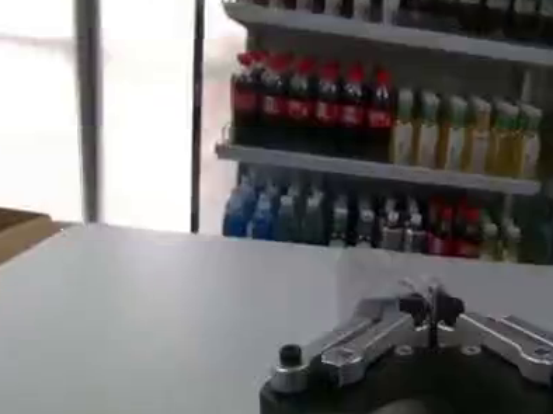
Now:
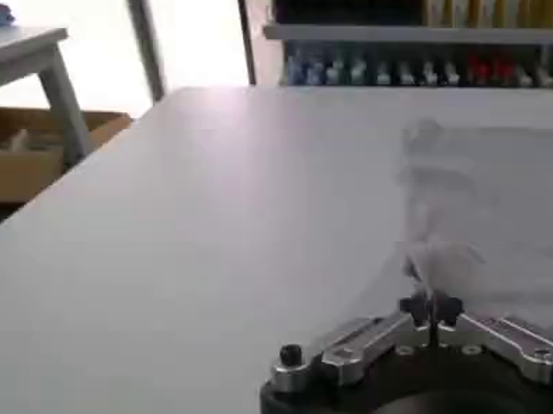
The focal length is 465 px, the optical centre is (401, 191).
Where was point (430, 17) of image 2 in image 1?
[396, 154]
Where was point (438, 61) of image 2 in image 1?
[401, 198]
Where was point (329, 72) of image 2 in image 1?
[283, 198]
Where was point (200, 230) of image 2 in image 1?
out of view
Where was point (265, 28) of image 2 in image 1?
[220, 147]
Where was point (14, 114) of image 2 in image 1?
out of view
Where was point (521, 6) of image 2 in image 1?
[489, 153]
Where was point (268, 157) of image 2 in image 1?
[156, 358]
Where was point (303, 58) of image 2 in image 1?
[258, 180]
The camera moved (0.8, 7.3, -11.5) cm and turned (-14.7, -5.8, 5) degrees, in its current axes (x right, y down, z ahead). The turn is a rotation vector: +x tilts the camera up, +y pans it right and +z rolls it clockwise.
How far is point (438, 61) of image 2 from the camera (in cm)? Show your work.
Same point in image 1: (401, 198)
Lens distortion: small
Corrected for the turn = (401, 198) rotated by (14.7, 5.8, -5) degrees = (444, 74)
Shift in y = 74 - 61 = 13 px
Pixels from centre = 74 - 191 = -117 px
Depth = (focal length * move down - pixels from centre * move ahead) / shift = (465 * 7.3 - (-117) * (-11.5)) / 13 = (3394.5 - 1345.5) / 13 = 2049 / 13 = 157.6 cm
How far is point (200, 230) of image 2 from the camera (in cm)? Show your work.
Same point in image 1: out of view, so can't triangulate
Estimated depth: about 34.5 cm
